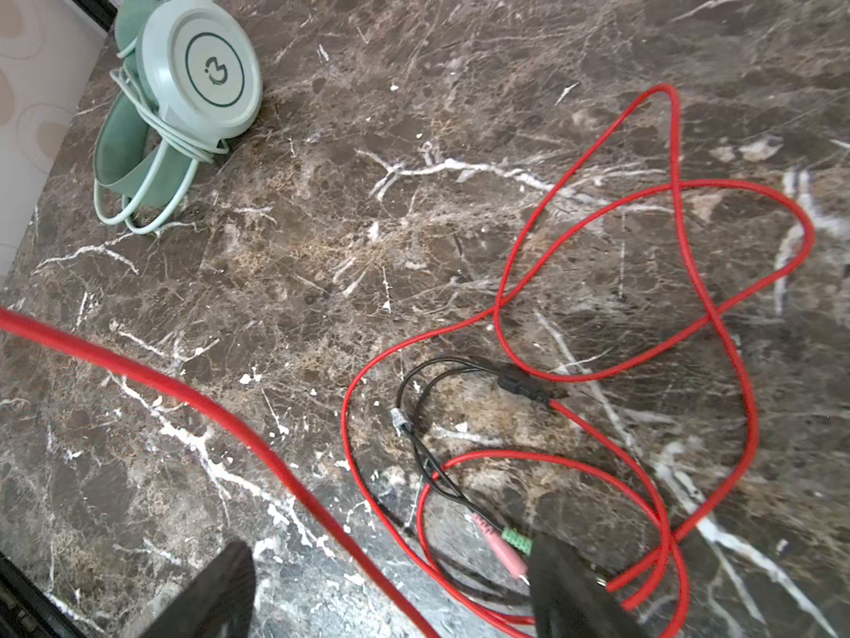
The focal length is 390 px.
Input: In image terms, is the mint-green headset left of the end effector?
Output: yes
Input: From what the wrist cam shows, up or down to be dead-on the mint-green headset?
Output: Shift up, then it points at the mint-green headset.
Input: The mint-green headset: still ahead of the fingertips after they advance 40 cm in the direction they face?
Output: no
